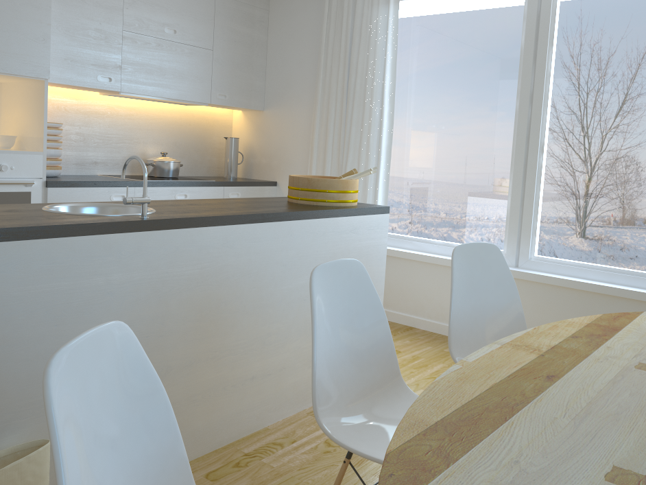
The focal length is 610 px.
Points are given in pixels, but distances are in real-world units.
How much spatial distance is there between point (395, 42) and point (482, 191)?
4.12ft

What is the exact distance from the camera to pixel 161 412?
3.85ft

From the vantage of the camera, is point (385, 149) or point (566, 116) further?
point (385, 149)

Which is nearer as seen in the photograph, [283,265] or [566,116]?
[283,265]

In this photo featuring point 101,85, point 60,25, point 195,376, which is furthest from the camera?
point 101,85

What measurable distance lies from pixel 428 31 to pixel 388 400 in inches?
125

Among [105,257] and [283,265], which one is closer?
[105,257]

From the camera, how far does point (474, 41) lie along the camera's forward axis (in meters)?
4.07

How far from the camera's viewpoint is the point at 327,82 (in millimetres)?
4688

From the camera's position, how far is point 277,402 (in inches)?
109

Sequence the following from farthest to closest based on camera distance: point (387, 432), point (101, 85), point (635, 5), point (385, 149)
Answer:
point (385, 149)
point (101, 85)
point (635, 5)
point (387, 432)

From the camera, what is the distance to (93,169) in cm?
449

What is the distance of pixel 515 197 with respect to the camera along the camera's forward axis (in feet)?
13.0

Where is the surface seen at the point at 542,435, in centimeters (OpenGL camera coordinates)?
(40, -35, -112)

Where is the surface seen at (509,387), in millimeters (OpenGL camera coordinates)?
(410, -318, -1348)

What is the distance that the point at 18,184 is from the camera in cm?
352

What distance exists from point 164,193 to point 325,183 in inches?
66.3

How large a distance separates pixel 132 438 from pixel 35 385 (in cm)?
93

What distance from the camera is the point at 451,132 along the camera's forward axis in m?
4.23

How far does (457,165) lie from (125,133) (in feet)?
8.25

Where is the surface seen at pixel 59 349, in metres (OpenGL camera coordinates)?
(-0.40, -0.16, -0.93)

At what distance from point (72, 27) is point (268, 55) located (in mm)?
1765

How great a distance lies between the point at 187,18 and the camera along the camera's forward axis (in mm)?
4465
